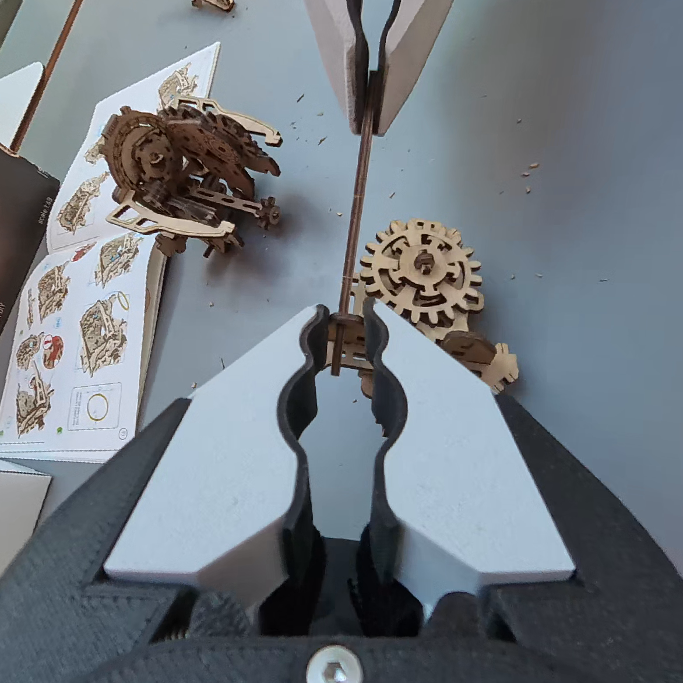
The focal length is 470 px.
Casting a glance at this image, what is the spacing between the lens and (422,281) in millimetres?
158

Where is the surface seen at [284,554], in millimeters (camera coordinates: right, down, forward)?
(-9, 33, 71)

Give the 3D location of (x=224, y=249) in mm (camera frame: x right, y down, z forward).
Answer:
(-65, -51, 263)

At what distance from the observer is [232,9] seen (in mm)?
361

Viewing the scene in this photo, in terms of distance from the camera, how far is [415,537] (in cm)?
6.8

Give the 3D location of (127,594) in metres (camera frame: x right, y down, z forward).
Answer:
(-0.028, 0.033, 0.062)

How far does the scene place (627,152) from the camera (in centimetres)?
17.9

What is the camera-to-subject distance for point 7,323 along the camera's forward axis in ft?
1.206

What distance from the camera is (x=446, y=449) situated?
0.270 feet

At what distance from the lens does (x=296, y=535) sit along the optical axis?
72 mm

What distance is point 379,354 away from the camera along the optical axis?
0.355ft

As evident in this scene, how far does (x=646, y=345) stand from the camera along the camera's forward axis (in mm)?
154

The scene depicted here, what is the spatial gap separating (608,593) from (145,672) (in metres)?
0.057
